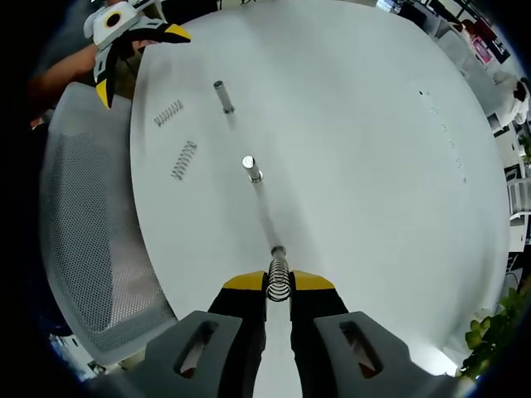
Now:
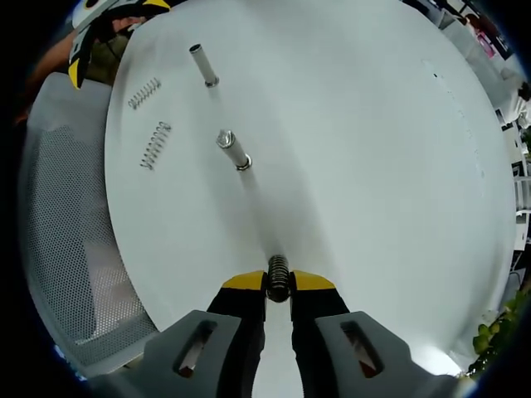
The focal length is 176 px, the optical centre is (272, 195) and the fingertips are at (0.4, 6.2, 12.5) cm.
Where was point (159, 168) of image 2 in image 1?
[188, 180]
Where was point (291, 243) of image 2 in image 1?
[292, 245]
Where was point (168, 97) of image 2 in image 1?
[191, 119]
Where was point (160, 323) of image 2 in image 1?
[179, 311]
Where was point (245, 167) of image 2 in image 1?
[257, 180]
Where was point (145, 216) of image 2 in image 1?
[175, 218]
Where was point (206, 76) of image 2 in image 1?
[224, 104]
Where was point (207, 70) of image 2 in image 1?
[226, 100]
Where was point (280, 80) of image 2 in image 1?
[284, 110]
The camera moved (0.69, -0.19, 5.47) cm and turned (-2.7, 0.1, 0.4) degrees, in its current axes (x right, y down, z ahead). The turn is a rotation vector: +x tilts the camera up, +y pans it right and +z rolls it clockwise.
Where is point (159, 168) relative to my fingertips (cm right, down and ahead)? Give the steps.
Match in image 1: (188, 180)
Lens distortion: too large to triangulate
Depth ≈ 15.5 cm
Right of the camera ≈ -11.8 cm
Down from the camera ≈ -2.8 cm
Offset = (right, down, depth) − fingertips = (-11.8, -2.8, 15.5) − (0.4, 6.2, 12.5) = (-12.2, -9.0, 3.0) cm
If I closed now, would that point be between the fingertips? no
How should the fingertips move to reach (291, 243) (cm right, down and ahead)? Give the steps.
Match in image 1: (292, 245)
Lens distortion: small
Corrected for the turn = (292, 245) rotated by (2.7, -0.1, -0.4) degrees = (292, 236)
Disparity in y = 236 − 243 = -7 px, too small to triangulate
Depth ≈ 14.6 cm
Right of the camera ≈ 1.7 cm
Down from the camera ≈ 4.1 cm
Offset = (right, down, depth) − fingertips = (1.7, 4.1, 14.6) − (0.4, 6.2, 12.5) = (1.3, -2.1, 2.1) cm
If I closed now, would that point be between the fingertips? no
